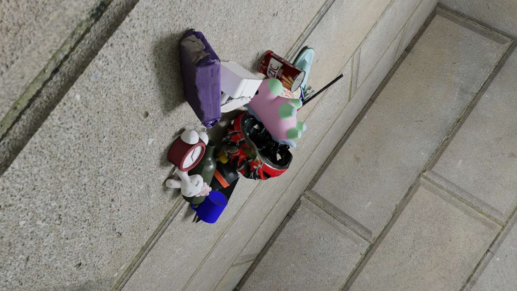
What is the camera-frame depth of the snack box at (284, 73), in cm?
105.4
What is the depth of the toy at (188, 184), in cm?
101.4
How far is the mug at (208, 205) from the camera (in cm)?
124.7
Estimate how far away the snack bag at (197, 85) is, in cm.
77.5
